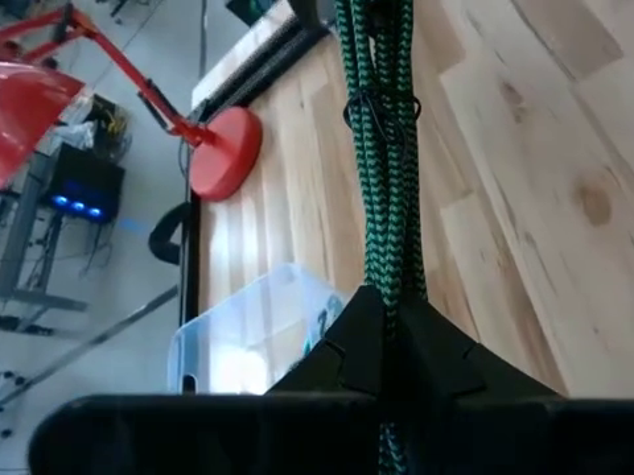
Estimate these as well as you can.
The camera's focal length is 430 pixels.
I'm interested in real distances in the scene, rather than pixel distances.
pixel 248,221 distance from pixel 168,269: 246.1 cm
pixel 127,174 z distance from camera: 407.0 cm
closest between pixel 548,129 and pixel 248,221: Pixel 548,129
depth at pixel 625,288: 25.5 cm
range pixel 548,129 to pixel 625,288: 13.9 cm
depth reading for pixel 168,269: 287.6 cm
sensor-to-pixel 468,346 distance: 7.2 cm
